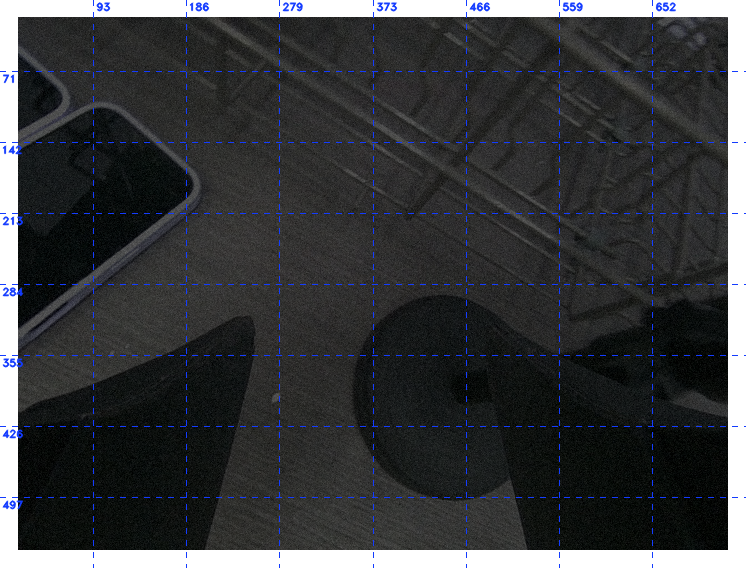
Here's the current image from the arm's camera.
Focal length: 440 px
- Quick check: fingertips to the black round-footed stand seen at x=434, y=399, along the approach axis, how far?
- 26 mm
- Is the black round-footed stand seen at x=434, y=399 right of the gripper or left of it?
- right
